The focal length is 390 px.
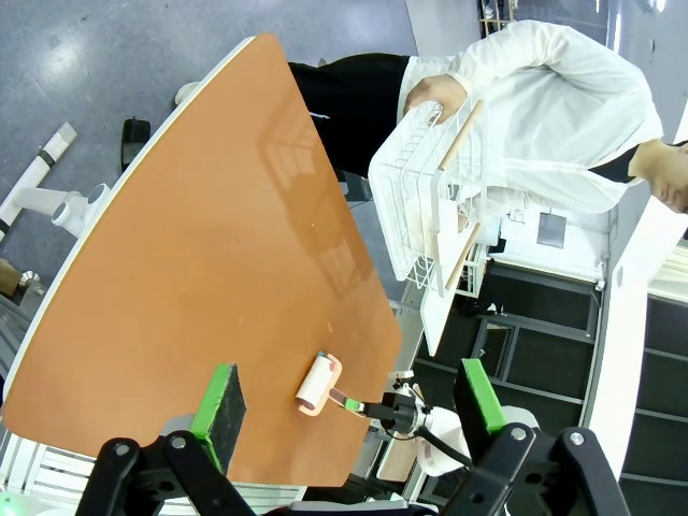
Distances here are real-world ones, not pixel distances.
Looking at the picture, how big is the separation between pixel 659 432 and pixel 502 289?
7.308 feet

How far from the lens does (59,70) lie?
0.70 metres

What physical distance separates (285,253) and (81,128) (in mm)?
703

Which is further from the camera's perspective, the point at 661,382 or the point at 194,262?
the point at 661,382

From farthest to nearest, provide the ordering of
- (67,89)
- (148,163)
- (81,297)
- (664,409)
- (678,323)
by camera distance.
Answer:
(678,323) → (664,409) → (67,89) → (148,163) → (81,297)

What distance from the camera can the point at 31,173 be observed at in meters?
0.69

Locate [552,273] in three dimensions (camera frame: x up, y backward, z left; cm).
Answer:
(-10.4, -372.8, -220.4)

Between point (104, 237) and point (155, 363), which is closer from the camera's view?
point (104, 237)

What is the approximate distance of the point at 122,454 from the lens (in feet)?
0.27

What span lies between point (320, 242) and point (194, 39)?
0.88 meters

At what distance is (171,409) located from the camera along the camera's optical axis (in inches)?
17.70

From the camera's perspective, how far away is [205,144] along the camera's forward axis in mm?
431

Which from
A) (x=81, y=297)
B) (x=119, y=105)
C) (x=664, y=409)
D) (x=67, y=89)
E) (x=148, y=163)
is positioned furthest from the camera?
(x=664, y=409)

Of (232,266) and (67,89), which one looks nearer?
(232,266)

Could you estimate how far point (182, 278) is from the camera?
1.443ft

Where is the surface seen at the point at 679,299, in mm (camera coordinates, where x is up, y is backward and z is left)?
(-366, -2918, -3455)

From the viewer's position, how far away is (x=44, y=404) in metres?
0.28

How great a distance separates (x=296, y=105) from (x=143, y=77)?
2.249ft

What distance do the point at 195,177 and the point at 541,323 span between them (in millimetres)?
3834

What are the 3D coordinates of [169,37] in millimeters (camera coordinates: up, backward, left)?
(691, -965, 532)

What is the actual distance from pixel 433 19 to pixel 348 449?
3.13m

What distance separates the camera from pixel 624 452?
2.48m

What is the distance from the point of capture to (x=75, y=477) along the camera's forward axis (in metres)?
0.38
